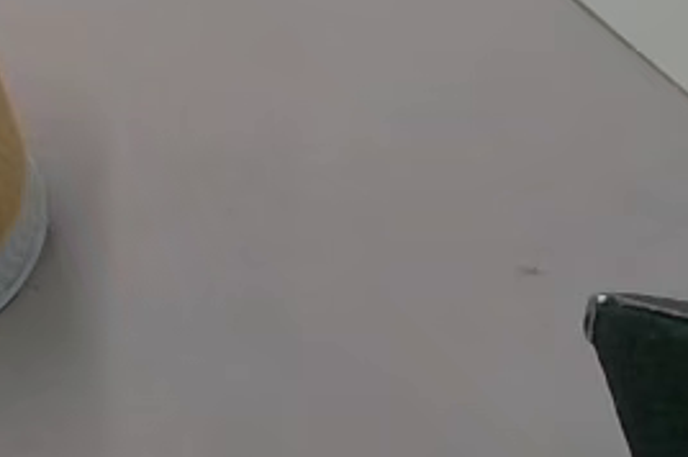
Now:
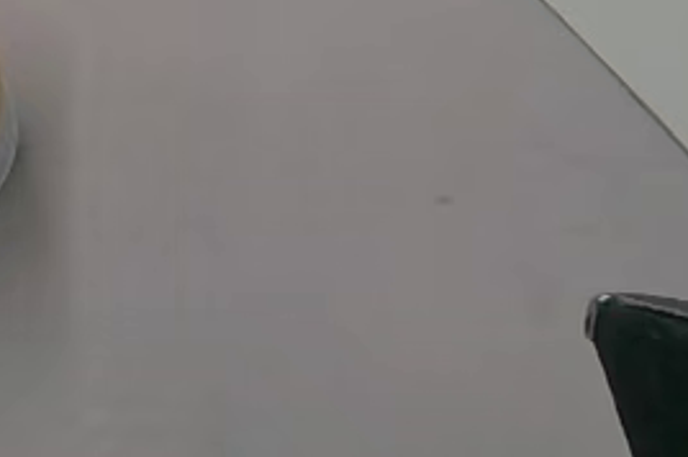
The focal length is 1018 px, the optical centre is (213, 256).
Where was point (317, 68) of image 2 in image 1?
[378, 129]
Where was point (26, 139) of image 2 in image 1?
[56, 219]
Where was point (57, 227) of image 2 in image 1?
[91, 315]
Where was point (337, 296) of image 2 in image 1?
[416, 385]
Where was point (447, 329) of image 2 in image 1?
[549, 420]
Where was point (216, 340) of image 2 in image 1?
[277, 440]
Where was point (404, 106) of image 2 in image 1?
[479, 167]
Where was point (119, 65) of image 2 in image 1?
[157, 135]
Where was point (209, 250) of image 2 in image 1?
[264, 336]
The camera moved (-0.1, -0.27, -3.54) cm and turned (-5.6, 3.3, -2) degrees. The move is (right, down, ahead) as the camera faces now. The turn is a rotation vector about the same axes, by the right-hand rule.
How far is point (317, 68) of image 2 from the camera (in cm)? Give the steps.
Match in image 1: (378, 129)
Lens distortion: small
With the camera's turn undone = (378, 129) rotated by (5.6, -3.3, 2) degrees = (327, 33)
Shift in y = 33 − 68 = -35 px
Pixels from centre = 33 − 256 = -223 px
Depth = (focal length × move down − pixels from centre × move ahead) / shift = (1018 × (-0.27) − (-223) × (-3.54)) / (-35) = (-274.86 − 789.42) / (-35) = -1064.28 / (-35) = 30.4 cm
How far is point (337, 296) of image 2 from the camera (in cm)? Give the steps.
Match in image 1: (416, 385)
Lens distortion: small
With the camera's turn undone = (416, 385) rotated by (5.6, -3.3, 2) degrees = (351, 290)
Shift in x = 351 − 337 = 14 px
Pixels from centre = 351 − 213 = 138 px
Depth = (focal length × move right − pixels from centre × move ahead) / shift = (1018 × (-0.1) − 138 × (-3.54)) / 14 = (-101.8 − (-488.52)) / 14 = 386.72 / 14 = 27.6 cm
